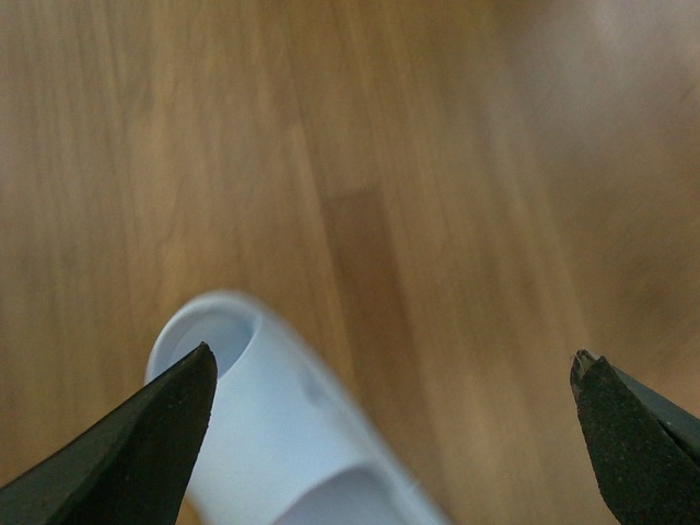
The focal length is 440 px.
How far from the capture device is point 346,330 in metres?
0.250

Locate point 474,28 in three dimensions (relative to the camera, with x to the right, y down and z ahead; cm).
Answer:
(7.5, -14.4, 26.2)

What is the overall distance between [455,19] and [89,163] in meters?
0.244

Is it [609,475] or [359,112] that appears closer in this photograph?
[609,475]

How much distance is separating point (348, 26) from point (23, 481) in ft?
0.915

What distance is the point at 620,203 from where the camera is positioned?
0.244m

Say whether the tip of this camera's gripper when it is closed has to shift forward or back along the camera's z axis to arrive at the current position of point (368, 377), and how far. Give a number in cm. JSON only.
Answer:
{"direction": "forward", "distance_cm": 14.5}

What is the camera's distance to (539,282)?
244 mm

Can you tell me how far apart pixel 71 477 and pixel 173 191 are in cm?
22.8

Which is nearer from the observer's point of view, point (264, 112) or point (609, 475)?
point (609, 475)

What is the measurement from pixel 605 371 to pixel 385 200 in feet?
0.591

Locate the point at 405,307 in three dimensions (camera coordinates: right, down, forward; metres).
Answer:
(0.031, 0.023, 0.249)

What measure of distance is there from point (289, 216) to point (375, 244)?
2.12 inches

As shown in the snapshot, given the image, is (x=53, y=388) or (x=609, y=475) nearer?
(x=609, y=475)

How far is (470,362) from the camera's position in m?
0.243

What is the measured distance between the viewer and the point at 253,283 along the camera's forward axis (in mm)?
256

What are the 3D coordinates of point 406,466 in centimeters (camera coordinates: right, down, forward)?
(3.1, 10.9, 23.8)

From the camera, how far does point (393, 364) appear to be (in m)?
0.246

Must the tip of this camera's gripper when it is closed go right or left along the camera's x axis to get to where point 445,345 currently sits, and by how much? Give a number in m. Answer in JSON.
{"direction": "right", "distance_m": 0.045}

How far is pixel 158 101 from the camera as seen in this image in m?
0.274

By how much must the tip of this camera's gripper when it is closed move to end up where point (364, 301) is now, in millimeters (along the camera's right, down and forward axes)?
(-1, -2, 149)

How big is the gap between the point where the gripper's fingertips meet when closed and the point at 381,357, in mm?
148

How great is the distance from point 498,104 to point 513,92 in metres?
0.012

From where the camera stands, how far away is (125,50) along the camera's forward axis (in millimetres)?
282

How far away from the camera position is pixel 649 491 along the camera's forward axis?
0.248 feet
